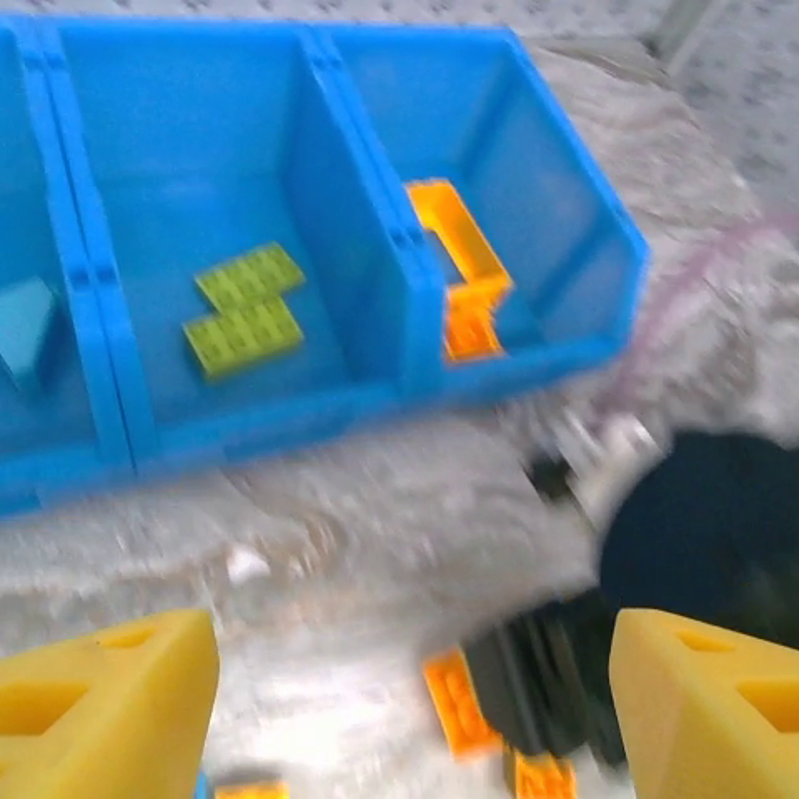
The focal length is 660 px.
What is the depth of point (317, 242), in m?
0.44
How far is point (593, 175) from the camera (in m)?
0.42
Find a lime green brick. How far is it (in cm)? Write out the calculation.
Pixel: (227, 342)
Opposite edges: (195, 354), (292, 315)
Span in the image = sqrt((292 - 195)**2 + (354 - 315)**2) = 105 px
Actual span ~ 6.4 cm
Distance from the camera = focal length * actual span / span in the image = 660 * 6.4 / 105 = 40.2 cm
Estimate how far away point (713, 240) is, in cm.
59.8
